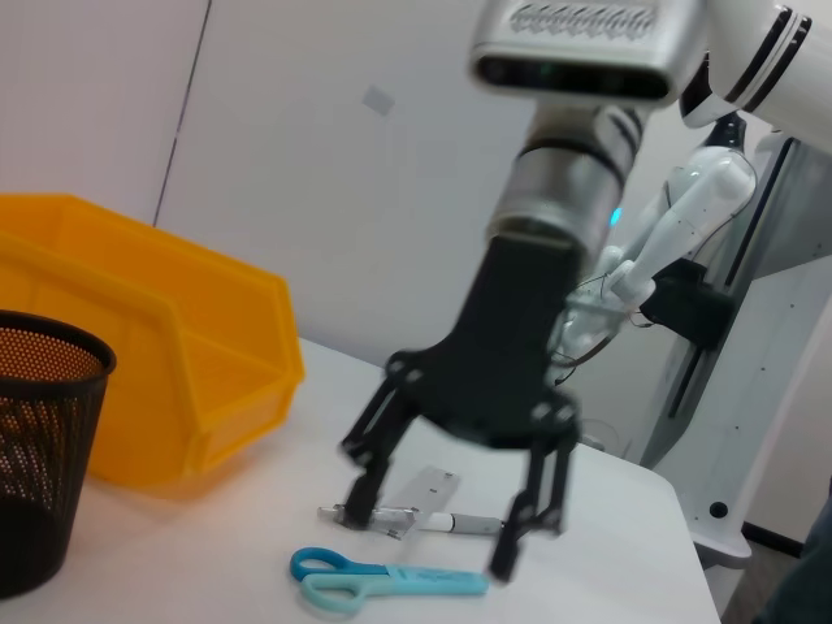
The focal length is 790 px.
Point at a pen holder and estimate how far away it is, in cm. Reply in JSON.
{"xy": [56, 367], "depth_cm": 38.5}
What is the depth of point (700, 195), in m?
1.781
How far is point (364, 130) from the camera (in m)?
0.819
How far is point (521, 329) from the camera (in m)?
0.373
